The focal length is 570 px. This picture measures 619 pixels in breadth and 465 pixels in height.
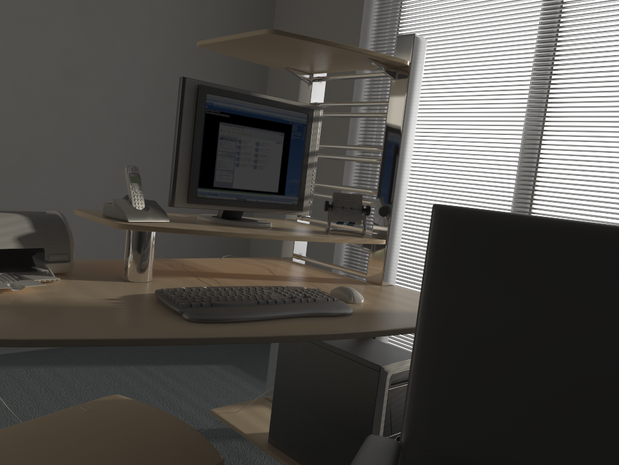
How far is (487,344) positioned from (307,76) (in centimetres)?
158

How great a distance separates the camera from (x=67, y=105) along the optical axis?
9.65 feet

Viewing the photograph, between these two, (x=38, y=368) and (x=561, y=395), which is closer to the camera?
(x=561, y=395)

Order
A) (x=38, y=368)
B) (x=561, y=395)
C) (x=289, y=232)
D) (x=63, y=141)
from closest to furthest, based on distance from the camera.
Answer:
(x=561, y=395) < (x=289, y=232) < (x=38, y=368) < (x=63, y=141)

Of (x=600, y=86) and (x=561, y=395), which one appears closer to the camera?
(x=561, y=395)

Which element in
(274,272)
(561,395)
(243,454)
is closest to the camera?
(561,395)

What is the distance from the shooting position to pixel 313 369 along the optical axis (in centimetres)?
181

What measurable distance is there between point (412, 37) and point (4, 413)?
6.87ft

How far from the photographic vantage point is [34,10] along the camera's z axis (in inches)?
109

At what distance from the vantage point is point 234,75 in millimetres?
3588

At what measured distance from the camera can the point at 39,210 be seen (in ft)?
9.60

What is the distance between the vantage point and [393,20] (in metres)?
3.07

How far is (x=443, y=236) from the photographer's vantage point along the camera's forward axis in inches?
34.1

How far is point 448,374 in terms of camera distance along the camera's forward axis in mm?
807

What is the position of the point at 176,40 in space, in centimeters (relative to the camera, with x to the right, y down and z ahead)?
(-77, -111, 329)

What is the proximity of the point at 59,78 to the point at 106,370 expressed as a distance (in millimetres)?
1491

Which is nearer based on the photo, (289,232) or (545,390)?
(545,390)

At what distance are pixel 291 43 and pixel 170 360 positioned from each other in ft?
6.52

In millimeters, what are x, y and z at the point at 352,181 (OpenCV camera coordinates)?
(249, -297, 3297)

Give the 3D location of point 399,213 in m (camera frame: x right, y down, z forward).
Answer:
(0.31, -0.06, 1.92)

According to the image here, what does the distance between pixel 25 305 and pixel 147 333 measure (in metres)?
0.30

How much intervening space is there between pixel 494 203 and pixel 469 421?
1985 mm

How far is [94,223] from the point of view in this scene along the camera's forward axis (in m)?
3.13
